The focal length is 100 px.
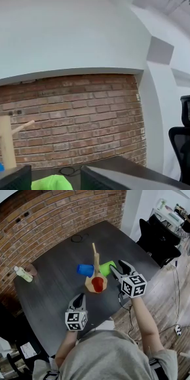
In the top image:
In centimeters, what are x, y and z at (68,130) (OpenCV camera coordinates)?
(-17.9, 25.4, 66.4)

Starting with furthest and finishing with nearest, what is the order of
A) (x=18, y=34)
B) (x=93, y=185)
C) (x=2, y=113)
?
(x=18, y=34)
(x=2, y=113)
(x=93, y=185)

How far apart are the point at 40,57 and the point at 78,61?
26.4 cm

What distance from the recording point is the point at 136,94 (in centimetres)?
101.7

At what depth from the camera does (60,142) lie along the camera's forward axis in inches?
24.21

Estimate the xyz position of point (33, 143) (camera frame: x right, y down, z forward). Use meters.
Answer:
(-0.406, 0.335, 0.533)

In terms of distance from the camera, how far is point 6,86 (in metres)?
0.574

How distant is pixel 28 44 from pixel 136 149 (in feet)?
4.050

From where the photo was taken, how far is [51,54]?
0.647 m

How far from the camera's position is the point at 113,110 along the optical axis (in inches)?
33.78

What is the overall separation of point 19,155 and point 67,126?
42.6 cm

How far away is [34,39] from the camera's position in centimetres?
63.9

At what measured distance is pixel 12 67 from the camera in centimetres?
51.3

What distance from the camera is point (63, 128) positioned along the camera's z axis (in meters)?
0.655

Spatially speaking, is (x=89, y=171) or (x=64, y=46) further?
(x=64, y=46)

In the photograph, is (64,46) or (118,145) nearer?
(64,46)

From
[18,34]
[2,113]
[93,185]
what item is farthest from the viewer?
[18,34]

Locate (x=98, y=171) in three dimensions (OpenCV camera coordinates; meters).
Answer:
(0.009, 0.074, 0.084)

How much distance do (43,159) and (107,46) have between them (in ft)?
3.340

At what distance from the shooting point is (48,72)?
0.633 meters

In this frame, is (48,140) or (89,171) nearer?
(89,171)

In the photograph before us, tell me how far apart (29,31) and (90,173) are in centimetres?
97.0

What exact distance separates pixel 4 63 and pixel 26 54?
170 millimetres
